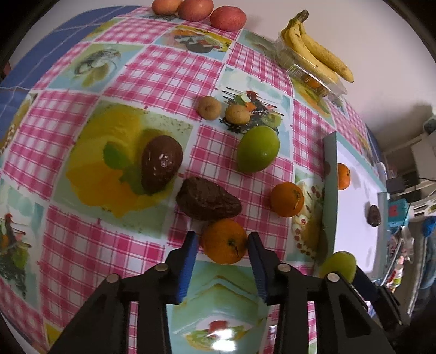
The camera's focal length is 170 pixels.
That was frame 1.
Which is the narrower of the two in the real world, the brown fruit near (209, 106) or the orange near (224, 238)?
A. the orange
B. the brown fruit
B
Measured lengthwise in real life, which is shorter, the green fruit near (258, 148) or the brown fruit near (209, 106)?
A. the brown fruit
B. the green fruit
A
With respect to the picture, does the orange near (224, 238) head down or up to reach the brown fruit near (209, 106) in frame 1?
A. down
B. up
B
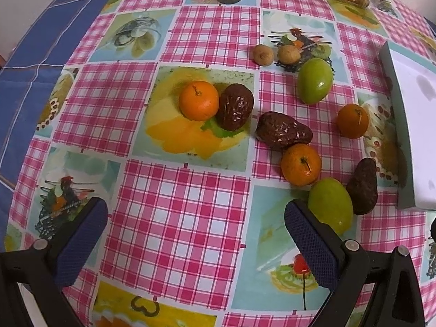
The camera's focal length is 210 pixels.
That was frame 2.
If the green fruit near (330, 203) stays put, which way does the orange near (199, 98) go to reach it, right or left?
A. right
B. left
A
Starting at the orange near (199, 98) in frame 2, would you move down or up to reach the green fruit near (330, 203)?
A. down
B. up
A
